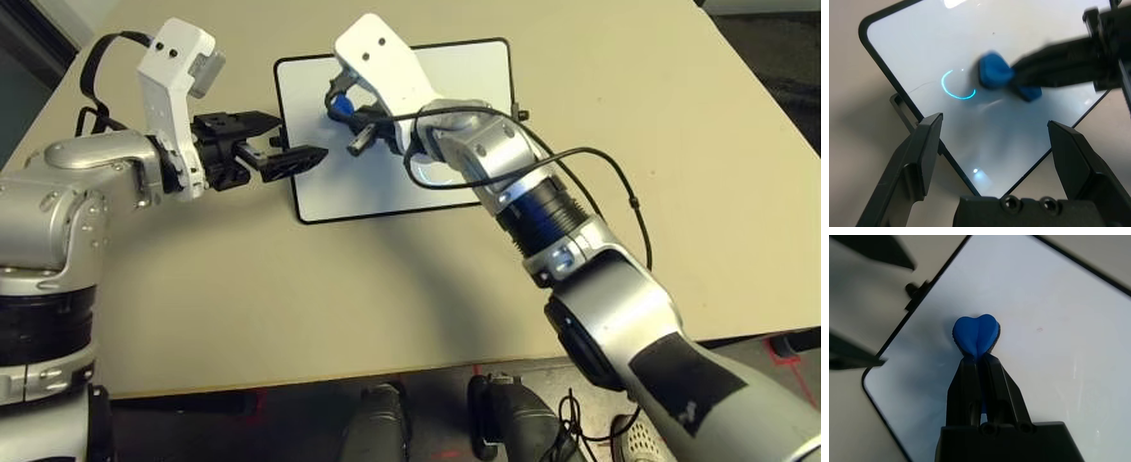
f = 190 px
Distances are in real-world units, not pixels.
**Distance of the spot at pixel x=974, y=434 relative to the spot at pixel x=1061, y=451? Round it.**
3 cm

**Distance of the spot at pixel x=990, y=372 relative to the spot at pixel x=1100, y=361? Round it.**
12 cm

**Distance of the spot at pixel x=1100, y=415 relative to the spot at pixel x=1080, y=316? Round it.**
9 cm

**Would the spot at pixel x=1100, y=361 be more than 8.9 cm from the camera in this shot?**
yep

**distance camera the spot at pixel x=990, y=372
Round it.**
10 cm

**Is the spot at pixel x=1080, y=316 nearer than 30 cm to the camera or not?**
yep

